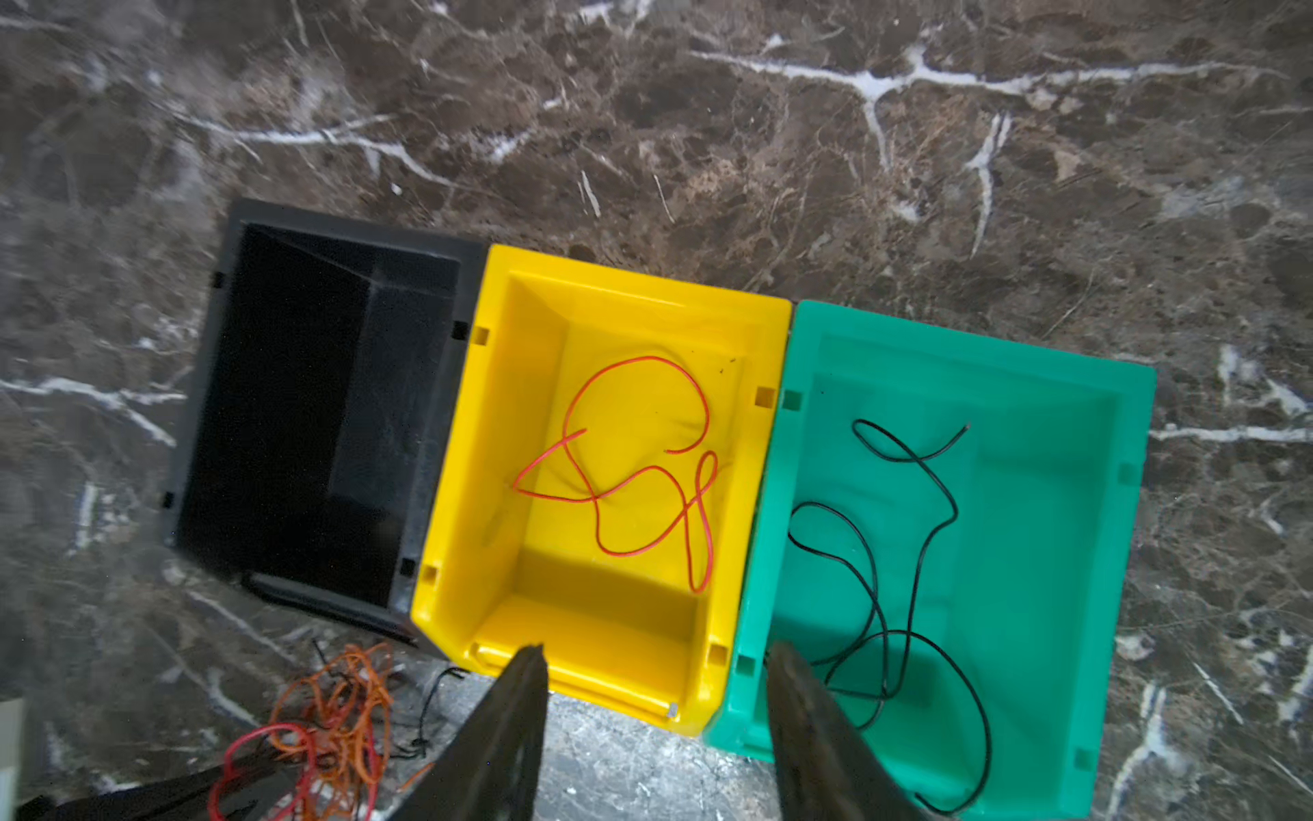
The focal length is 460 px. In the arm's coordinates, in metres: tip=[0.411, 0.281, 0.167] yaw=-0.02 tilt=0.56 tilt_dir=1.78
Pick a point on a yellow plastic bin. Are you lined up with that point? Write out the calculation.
Yellow plastic bin: at (522, 583)
Spot straight below the gripper: (690, 532)
Gap right in the image ≈ -0.091 m
Gap up in the image ≈ -0.027 m
Image right, in the arm's axes = (cos(yaw), sin(yaw)) = (cos(-0.02), sin(-0.02)) = (1.000, -0.020)
Image up, in the arm's axes = (-sin(yaw), cos(yaw)) = (0.020, 1.000)
Move = gap right · image right + gap up · image up = -0.091 · (1.000, -0.020) + (-0.027) · (0.020, 1.000) = (-0.092, -0.025) m
Target = tip + move = (0.411, 0.281) + (-0.092, -0.025) = (0.319, 0.256) m
Distance to move = √((-0.092)² + (-0.025)²) = 0.095 m
Lined up (within 0.02 m)? 0.095 ≥ 0.02, so no
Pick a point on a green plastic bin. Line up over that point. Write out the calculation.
Green plastic bin: at (1041, 471)
Spot straight below the gripper: (690, 532)
Gap right in the image ≈ 0.142 m
Gap up in the image ≈ 0.033 m
Image right, in the arm's axes = (cos(yaw), sin(yaw)) = (cos(-0.02), sin(-0.02)) = (1.000, -0.020)
Image up, in the arm's axes = (-sin(yaw), cos(yaw)) = (0.020, 1.000)
Move = gap right · image right + gap up · image up = 0.142 · (1.000, -0.020) + 0.033 · (0.020, 1.000) = (0.143, 0.030) m
Target = tip + move = (0.411, 0.281) + (0.143, 0.030) = (0.554, 0.311) m
Distance to move = √(0.143² + 0.030²) = 0.146 m
Lined up already (within 0.02 m)? 0.146 ≥ 0.02, so no
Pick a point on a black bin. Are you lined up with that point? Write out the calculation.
Black bin: at (330, 360)
Spot straight below the gripper: (690, 532)
Gap right in the image ≈ -0.195 m
Gap up in the image ≈ 0.086 m
Image right, in the arm's axes = (cos(yaw), sin(yaw)) = (cos(-0.02), sin(-0.02)) = (1.000, -0.020)
Image up, in the arm's axes = (-sin(yaw), cos(yaw)) = (0.020, 1.000)
Move = gap right · image right + gap up · image up = -0.195 · (1.000, -0.020) + 0.086 · (0.020, 1.000) = (-0.193, 0.090) m
Target = tip + move = (0.411, 0.281) + (-0.193, 0.090) = (0.218, 0.371) m
Distance to move = √((-0.193)² + 0.090²) = 0.213 m
Lined up (within 0.02 m)? 0.213 ≥ 0.02, so no
